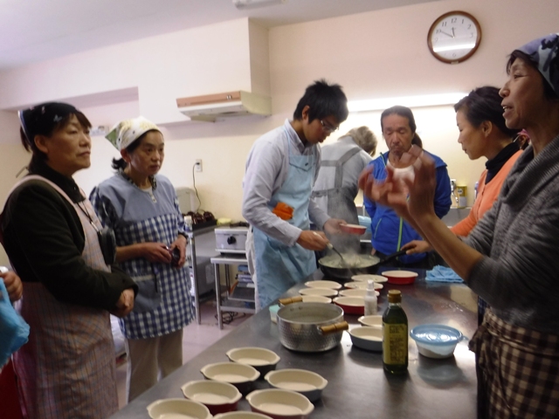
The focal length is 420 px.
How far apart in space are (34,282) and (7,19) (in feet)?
9.88

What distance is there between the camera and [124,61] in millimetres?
4293

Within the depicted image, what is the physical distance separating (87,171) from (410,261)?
4435 mm

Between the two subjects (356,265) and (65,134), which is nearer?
(65,134)

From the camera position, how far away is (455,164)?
3496 mm

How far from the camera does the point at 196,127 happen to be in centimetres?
433

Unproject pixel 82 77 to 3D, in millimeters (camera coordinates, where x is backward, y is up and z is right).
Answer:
(-4555, 1439, -2142)

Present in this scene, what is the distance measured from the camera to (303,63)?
3.87 m

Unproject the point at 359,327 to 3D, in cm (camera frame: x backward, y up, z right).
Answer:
(-130, -37, 25)

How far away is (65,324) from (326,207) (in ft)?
6.08

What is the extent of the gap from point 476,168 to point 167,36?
3.07 metres

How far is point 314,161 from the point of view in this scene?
85.1 inches

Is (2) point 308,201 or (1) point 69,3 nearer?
(2) point 308,201

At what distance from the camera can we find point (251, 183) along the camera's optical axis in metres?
1.89

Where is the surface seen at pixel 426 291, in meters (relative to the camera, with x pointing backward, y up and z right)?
(-1.73, -0.34, 0.61)

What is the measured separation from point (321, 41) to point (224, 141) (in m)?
1.33

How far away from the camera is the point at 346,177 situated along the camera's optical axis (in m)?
2.85

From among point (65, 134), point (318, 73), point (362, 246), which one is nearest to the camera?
point (65, 134)

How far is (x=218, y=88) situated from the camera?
3.83m

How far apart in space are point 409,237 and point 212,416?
1.62 metres

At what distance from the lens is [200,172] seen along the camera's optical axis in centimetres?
436

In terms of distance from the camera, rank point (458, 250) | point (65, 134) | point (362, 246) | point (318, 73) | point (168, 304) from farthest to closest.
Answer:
1. point (318, 73)
2. point (362, 246)
3. point (168, 304)
4. point (65, 134)
5. point (458, 250)

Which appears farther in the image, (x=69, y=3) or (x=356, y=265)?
(x=69, y=3)
